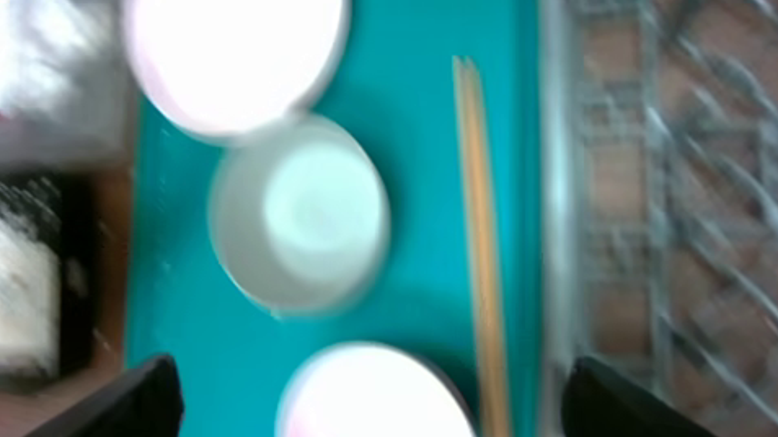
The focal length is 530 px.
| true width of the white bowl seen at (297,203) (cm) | 11.4 |
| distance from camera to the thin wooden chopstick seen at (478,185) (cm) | 32.5 |
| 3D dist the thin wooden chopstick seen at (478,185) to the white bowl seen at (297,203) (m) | 0.125 |
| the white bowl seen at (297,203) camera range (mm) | 368 |
